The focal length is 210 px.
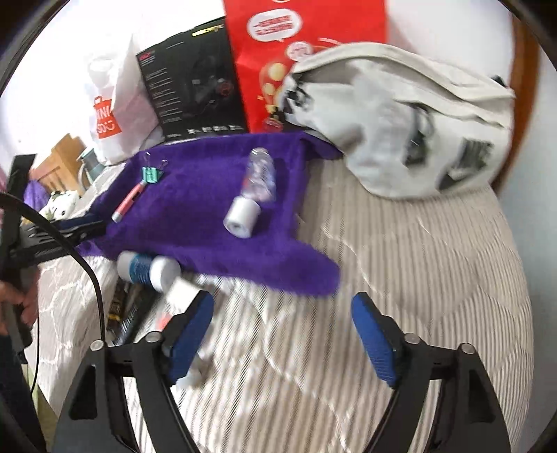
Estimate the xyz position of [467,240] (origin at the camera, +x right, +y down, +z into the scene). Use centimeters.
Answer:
(23.0, 0.4, 19.3)

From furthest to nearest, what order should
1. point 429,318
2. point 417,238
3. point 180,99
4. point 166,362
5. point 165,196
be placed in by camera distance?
point 180,99
point 165,196
point 417,238
point 429,318
point 166,362

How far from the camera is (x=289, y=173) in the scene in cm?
27.7

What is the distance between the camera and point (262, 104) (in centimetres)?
29.5

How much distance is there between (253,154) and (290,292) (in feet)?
0.59

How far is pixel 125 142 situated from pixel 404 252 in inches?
21.73

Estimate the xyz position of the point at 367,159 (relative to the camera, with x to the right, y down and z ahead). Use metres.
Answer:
(0.092, -0.085, 0.209)

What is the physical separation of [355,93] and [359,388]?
0.27m

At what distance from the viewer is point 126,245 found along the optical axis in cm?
19.9

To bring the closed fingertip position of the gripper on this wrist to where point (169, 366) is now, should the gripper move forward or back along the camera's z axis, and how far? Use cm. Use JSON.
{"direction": "back", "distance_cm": 7.0}

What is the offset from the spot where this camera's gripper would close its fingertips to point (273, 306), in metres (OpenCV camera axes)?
(-0.009, 0.025, 0.053)

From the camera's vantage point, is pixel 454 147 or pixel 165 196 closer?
pixel 454 147

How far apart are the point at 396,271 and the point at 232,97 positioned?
1.192 ft

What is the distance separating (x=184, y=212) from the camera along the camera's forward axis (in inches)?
10.16

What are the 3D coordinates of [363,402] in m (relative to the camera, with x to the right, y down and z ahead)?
(0.065, 0.132, 0.124)

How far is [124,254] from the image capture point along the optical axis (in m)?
0.19

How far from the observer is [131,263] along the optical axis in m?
0.18

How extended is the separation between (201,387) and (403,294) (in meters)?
0.20

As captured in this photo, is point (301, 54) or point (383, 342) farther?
point (301, 54)

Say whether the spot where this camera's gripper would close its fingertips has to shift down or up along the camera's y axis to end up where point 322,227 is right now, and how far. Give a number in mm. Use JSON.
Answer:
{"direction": "up", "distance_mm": 47}

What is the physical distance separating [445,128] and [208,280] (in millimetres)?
297

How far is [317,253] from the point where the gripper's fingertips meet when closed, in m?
0.06

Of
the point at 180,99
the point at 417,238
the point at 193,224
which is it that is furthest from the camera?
the point at 180,99

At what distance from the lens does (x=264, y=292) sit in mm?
190

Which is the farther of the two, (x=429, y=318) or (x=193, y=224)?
(x=193, y=224)

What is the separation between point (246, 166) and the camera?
0.971 feet

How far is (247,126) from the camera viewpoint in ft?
1.17
